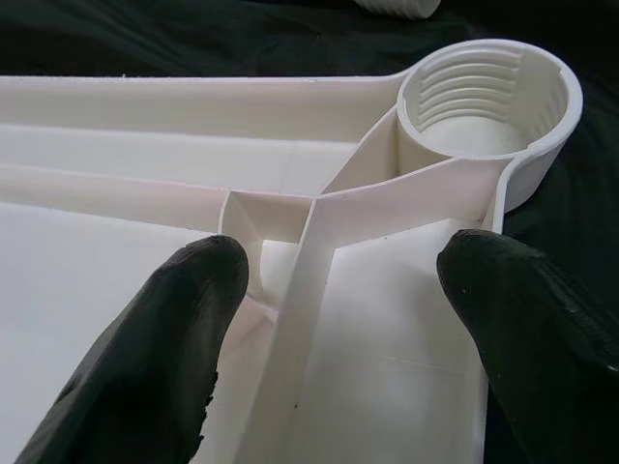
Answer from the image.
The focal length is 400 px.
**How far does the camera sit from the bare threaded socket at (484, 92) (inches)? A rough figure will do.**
6

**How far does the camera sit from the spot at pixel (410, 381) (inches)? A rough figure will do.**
5

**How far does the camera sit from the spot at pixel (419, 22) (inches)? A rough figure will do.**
8

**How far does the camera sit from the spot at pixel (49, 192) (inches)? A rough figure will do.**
7

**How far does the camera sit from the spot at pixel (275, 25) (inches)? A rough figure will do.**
9

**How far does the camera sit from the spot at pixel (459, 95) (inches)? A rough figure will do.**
6

